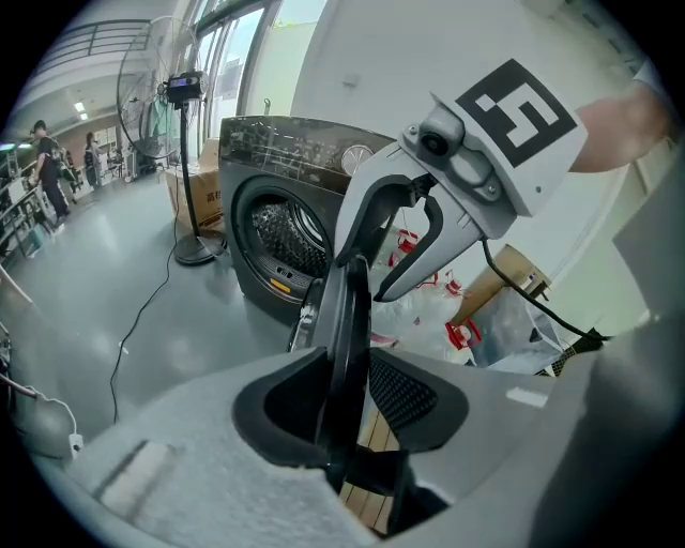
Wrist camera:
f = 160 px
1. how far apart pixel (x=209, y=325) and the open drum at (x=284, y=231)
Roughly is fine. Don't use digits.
sixty-four centimetres
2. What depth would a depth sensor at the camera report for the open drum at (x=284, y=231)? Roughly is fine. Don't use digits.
sixty-one centimetres
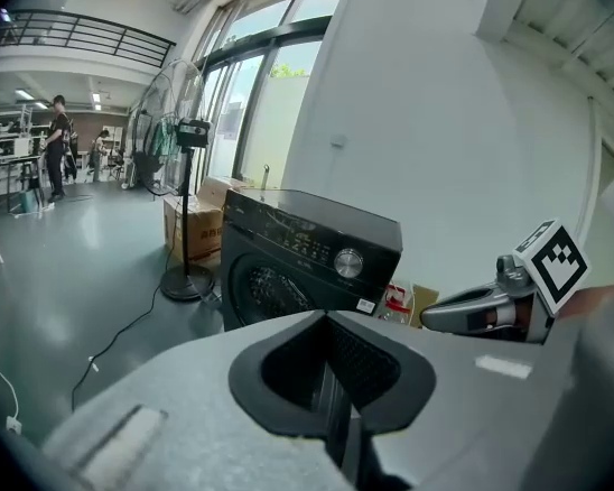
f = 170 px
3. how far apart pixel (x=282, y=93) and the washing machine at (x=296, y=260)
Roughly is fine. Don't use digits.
one hundred ninety-one centimetres
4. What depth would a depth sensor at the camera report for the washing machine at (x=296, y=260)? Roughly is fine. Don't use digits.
forty-five centimetres
